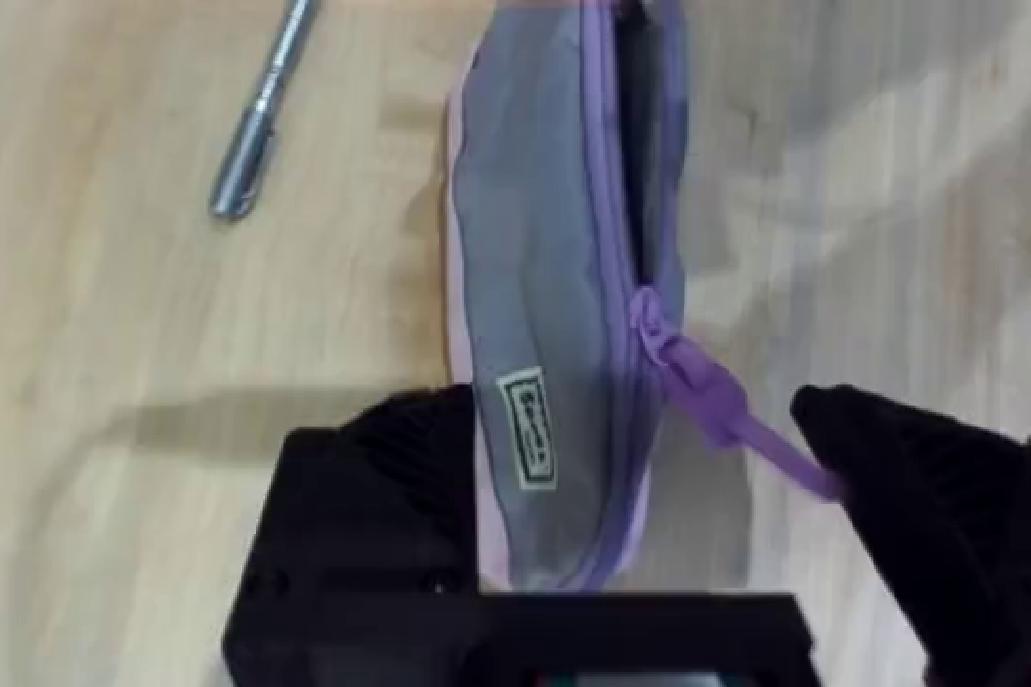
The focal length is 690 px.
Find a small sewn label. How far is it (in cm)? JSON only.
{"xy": [520, 384], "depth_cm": 22.3}
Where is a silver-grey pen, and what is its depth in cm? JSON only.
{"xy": [245, 163], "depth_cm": 27.3}
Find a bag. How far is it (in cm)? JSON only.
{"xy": [571, 353], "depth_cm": 21.1}
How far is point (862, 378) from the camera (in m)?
0.31
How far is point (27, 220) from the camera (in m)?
0.27
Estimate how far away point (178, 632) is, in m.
0.25
